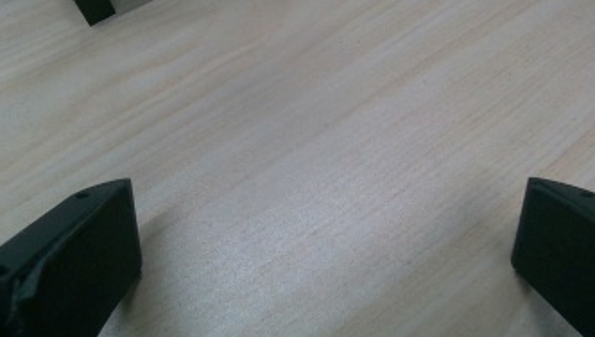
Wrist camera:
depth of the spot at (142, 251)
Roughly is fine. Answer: 10 cm.
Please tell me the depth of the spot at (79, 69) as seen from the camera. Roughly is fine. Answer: 13 cm.
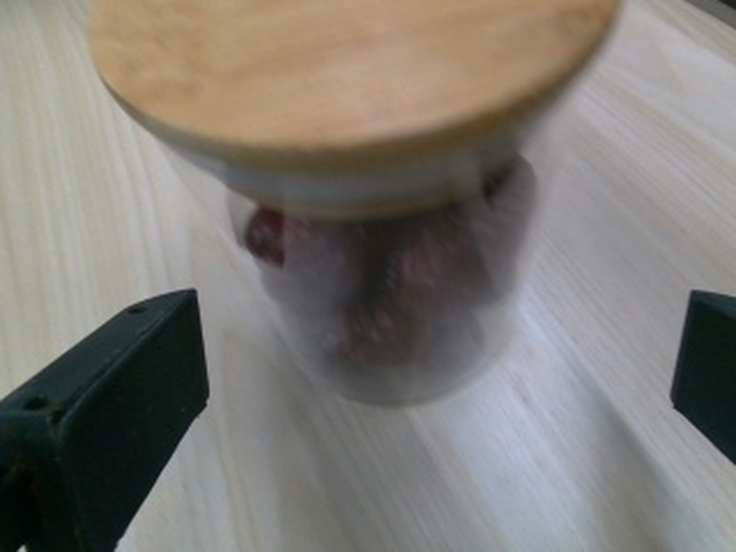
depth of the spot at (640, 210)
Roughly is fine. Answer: 14 cm.
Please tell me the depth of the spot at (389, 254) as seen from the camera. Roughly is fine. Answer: 9 cm.
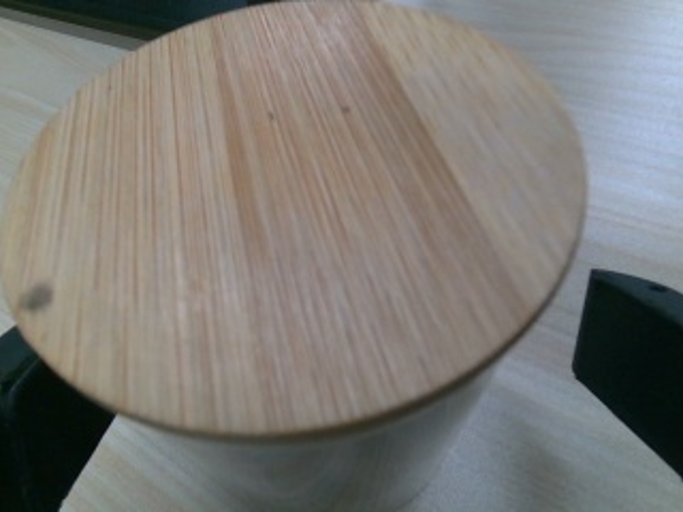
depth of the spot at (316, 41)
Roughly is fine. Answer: 7 cm.
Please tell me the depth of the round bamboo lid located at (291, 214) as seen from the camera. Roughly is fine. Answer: 5 cm.
